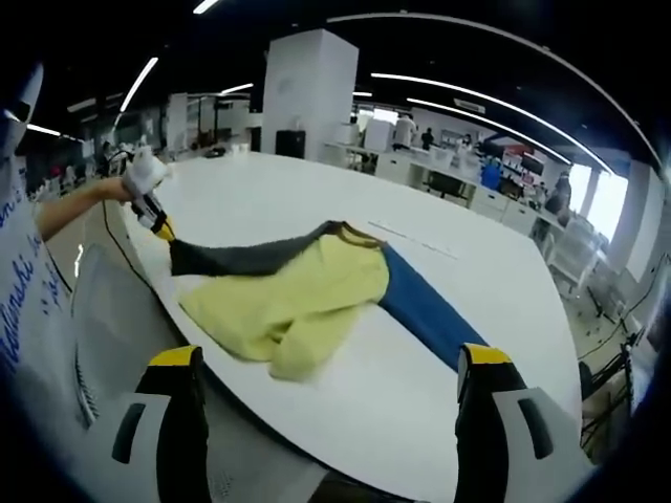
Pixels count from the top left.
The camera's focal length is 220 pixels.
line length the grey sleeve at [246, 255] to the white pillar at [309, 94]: 295 cm
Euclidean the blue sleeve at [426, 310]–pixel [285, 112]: 334 cm
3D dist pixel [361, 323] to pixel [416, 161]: 239 cm
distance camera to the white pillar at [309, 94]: 247 cm
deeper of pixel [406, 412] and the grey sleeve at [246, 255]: The grey sleeve at [246, 255]
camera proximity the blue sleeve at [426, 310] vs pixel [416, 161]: The blue sleeve at [426, 310]
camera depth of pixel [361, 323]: 35 cm
